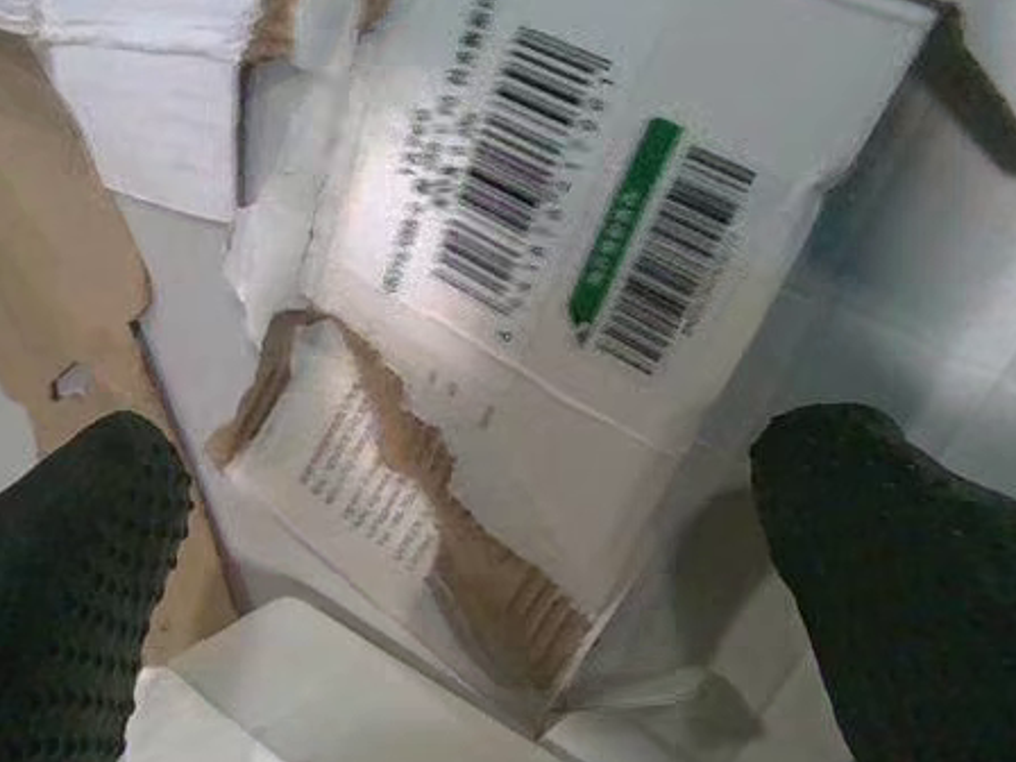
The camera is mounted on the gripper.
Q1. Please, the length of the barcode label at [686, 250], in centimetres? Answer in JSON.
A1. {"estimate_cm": 2.3}

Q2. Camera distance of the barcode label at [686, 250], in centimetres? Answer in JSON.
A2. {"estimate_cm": 9.1}

